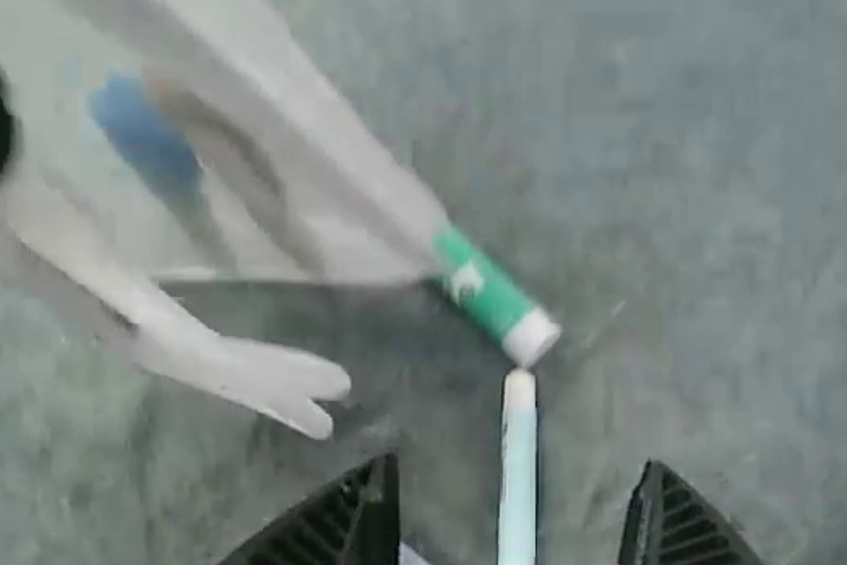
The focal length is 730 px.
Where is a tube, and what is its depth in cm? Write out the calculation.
Position in the image: (485, 293)
Opposite edges: (468, 317), (508, 275)
Apparent size = √((508 − 468)² + (317 − 275)²) = 58 px
Actual size ≈ 2.2 cm
Distance from the camera = focal length × actual size ÷ apparent size = 730 × 2.2 ÷ 58 = 27.7 cm
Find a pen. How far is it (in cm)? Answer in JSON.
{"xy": [518, 448], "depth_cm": 25.5}
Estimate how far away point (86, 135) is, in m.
0.321
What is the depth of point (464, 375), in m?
0.273
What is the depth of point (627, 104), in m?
0.331
